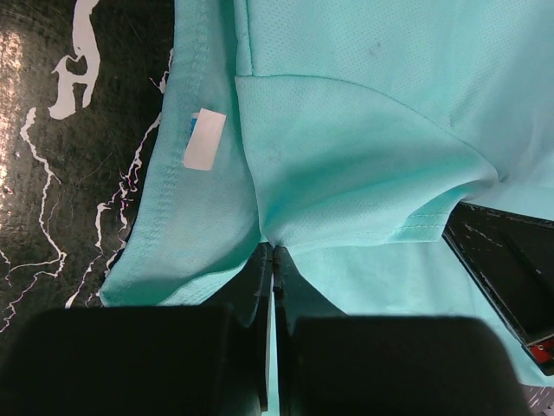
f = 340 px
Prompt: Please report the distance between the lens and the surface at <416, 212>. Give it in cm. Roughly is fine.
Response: About 19 centimeters from the camera.

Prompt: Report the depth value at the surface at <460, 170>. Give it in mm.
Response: It's about 194 millimeters away.

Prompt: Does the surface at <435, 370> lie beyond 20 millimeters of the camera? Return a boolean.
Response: true

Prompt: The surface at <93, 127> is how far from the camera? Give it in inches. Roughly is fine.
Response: I'd say 5 inches.

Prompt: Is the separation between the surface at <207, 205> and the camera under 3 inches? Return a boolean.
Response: false

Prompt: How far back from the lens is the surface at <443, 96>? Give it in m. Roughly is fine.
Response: That's 0.18 meters.

